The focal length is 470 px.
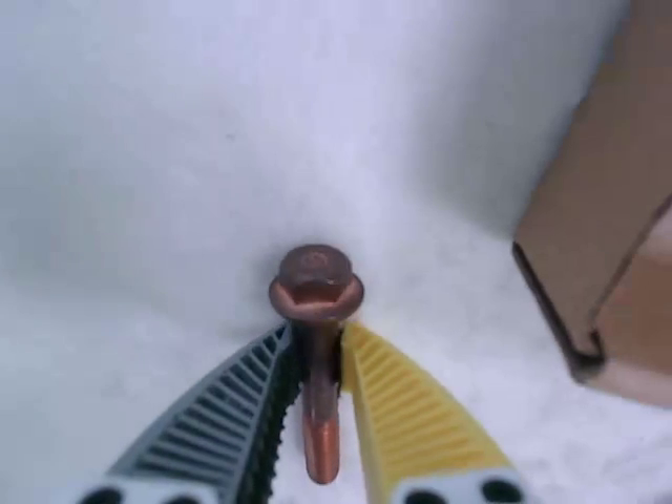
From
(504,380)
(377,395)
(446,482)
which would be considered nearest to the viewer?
(446,482)

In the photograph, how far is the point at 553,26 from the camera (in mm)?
90

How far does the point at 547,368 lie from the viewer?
0.406 feet

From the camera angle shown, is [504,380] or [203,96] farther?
[504,380]

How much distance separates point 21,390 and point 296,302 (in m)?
0.09

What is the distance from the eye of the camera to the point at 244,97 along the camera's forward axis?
9.6 centimetres

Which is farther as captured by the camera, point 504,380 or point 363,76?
point 504,380

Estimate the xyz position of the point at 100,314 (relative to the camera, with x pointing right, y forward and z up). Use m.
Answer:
(-0.059, 0.119, -0.015)

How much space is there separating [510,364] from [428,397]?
3.7cm

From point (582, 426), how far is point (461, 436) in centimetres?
6.4

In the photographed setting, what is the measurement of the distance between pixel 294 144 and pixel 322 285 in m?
0.03

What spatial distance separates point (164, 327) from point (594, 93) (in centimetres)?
11.0

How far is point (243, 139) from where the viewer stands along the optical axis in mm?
100

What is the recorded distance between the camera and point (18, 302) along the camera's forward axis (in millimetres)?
118

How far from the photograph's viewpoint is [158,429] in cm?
8.8

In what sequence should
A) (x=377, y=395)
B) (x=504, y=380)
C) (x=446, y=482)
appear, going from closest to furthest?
(x=446, y=482), (x=377, y=395), (x=504, y=380)

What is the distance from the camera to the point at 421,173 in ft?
0.34

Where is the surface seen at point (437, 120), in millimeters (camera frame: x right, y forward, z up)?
(21, 97, 27)

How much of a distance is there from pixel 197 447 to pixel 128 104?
6.8 centimetres

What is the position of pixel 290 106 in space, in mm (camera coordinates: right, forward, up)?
(-10, 97, 30)

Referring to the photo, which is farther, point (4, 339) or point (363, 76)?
point (4, 339)

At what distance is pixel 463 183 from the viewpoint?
0.10 metres

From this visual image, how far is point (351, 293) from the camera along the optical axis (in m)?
0.10
